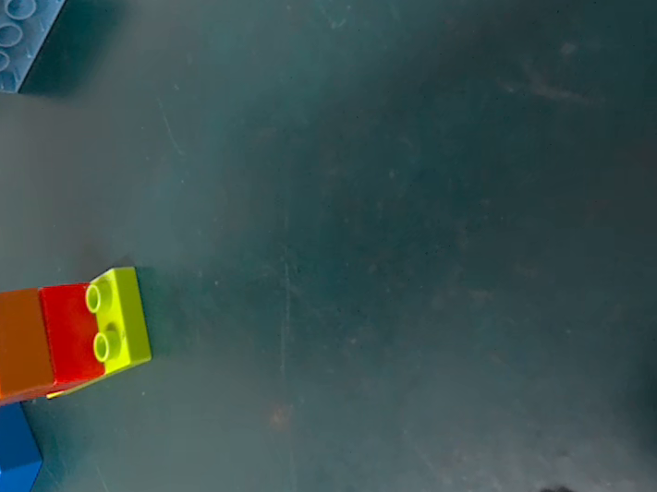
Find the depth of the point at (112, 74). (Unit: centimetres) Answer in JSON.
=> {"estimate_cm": 21.8}
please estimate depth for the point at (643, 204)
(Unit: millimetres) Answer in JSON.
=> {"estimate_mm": 124}
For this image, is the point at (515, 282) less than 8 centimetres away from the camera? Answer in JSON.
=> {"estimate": false}
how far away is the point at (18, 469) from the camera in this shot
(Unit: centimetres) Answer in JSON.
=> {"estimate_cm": 24.3}
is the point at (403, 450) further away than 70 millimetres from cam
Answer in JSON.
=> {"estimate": true}
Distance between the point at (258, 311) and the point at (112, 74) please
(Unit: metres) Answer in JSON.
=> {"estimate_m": 0.106}
